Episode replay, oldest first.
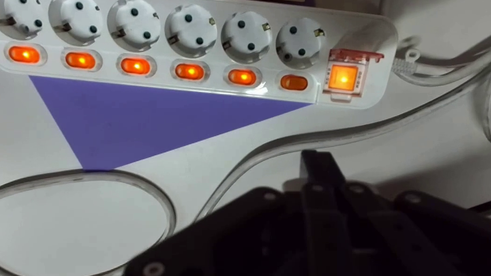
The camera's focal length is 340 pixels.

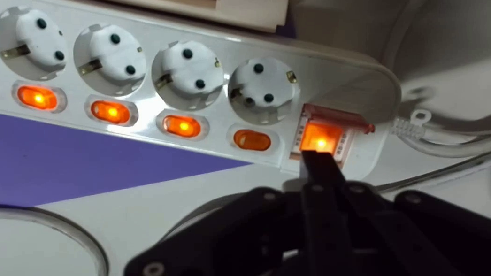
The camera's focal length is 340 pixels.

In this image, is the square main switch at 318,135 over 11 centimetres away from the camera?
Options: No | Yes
Yes

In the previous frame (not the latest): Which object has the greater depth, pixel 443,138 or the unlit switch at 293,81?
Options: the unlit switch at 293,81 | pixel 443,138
pixel 443,138

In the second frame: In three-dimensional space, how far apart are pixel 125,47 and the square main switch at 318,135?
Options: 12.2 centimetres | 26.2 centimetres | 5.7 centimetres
12.2 centimetres

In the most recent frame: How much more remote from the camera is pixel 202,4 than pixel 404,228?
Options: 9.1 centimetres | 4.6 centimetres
9.1 centimetres

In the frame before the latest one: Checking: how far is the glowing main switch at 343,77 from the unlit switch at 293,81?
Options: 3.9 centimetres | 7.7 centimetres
3.9 centimetres

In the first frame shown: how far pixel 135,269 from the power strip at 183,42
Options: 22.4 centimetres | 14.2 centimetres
22.4 centimetres

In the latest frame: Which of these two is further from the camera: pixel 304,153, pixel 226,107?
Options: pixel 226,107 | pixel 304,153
pixel 226,107

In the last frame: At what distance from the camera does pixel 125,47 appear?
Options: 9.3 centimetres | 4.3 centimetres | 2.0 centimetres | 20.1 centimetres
20.1 centimetres

